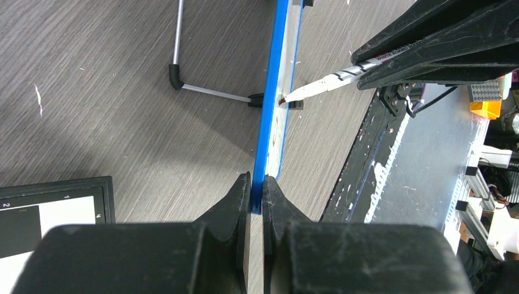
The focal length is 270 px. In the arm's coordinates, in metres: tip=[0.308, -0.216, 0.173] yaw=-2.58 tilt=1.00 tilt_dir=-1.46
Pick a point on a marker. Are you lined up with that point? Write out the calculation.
Marker: at (346, 76)
Going straight down, the gripper lands at: (172, 163)
Offset right in the image ≈ 0.059 m
Offset up in the image ≈ 0.064 m
Image right, in the arm's axes = (cos(yaw), sin(yaw)) = (cos(-2.58), sin(-2.58)) = (-0.846, -0.533)
Image up, in the arm's axes = (-sin(yaw), cos(yaw)) = (0.533, -0.846)
Move = offset right · image right + offset up · image up = 0.059 · (-0.846, -0.533) + 0.064 · (0.533, -0.846) = (-0.016, -0.086) m
New position = tip + move = (0.308, -0.216) + (-0.016, -0.086) = (0.292, -0.302) m
Length of the move = √((-0.016)² + (-0.086)²) = 0.087 m
Lined up (within 0.02 m)? 0.087 ≥ 0.02, so no
